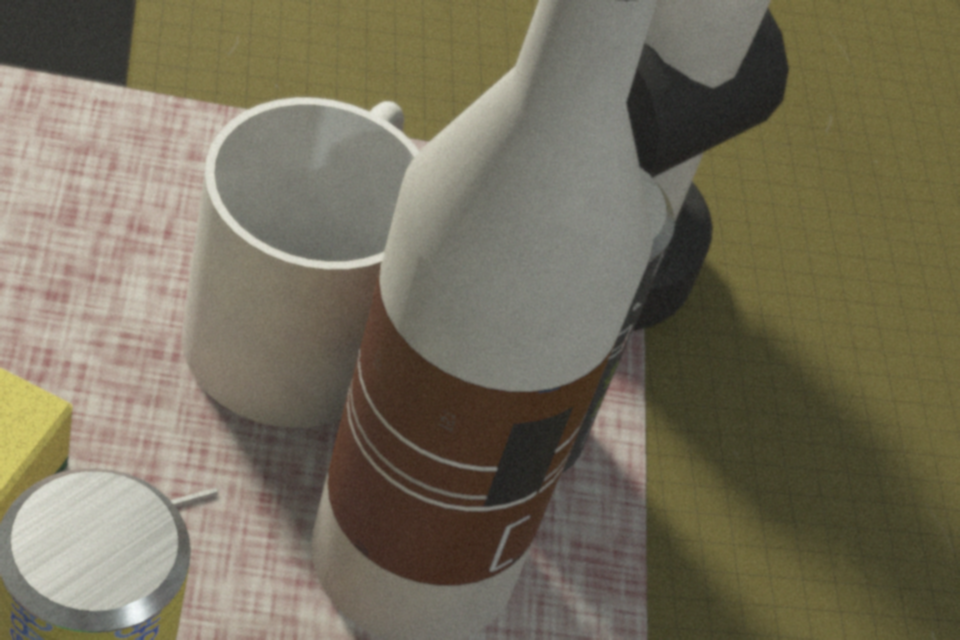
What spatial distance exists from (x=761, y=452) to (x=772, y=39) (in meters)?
0.164

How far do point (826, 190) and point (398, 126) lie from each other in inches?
8.91

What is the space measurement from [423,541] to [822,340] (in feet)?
0.830

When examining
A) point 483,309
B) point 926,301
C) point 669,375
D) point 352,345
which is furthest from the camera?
point 926,301

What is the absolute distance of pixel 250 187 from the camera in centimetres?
75.6

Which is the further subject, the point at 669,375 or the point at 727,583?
the point at 669,375

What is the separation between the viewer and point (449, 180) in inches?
22.17

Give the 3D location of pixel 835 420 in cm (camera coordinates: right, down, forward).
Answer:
(14.4, 4.1, 81.3)

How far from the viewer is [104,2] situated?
201.3 centimetres

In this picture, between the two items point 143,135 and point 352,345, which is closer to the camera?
point 352,345

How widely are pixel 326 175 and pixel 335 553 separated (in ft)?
0.498

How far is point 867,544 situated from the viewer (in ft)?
2.548

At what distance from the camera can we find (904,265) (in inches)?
34.56

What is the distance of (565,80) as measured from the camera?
528 mm

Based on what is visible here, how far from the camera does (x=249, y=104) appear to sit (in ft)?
2.816

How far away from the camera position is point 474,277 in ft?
1.846

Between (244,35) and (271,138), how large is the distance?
158mm

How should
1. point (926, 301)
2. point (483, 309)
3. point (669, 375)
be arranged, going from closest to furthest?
point (483, 309)
point (669, 375)
point (926, 301)

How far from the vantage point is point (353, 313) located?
70.8cm

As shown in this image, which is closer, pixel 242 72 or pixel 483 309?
pixel 483 309

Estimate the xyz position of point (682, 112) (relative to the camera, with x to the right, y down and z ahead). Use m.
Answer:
(0.073, -0.075, 0.725)

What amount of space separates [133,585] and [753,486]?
31.2 centimetres

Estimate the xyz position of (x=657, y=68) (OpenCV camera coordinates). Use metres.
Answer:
(0.064, -0.090, 0.719)
